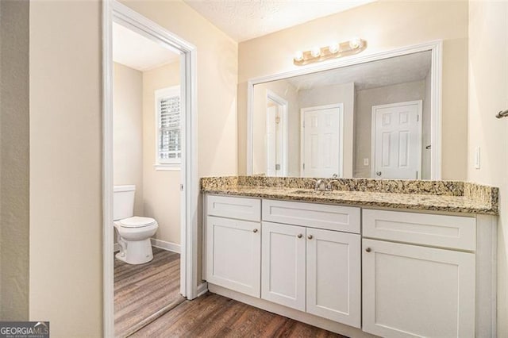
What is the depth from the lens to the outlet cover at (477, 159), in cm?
149.1
